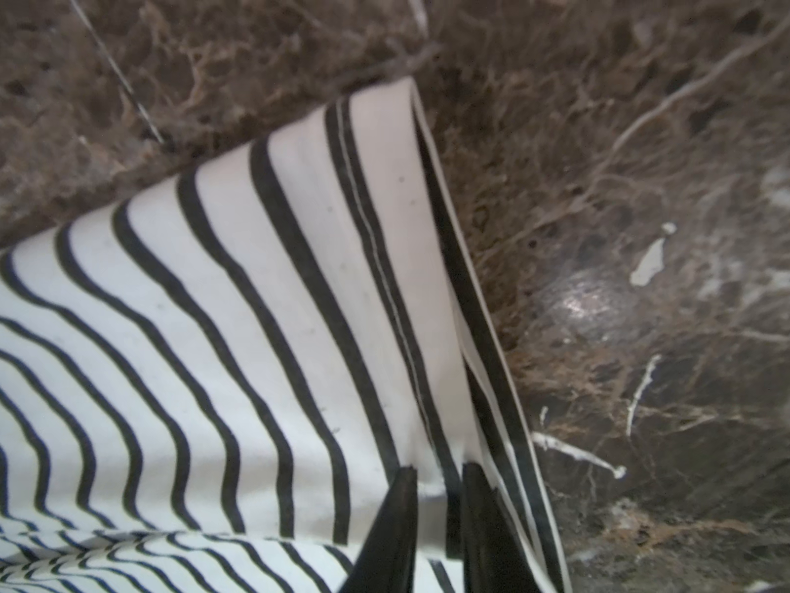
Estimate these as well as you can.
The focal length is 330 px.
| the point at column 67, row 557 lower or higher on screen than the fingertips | lower |
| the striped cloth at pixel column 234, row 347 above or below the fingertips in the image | above |
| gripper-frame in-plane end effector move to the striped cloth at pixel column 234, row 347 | left 2 inches and up 1 inch |
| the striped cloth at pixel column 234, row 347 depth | 3 inches |
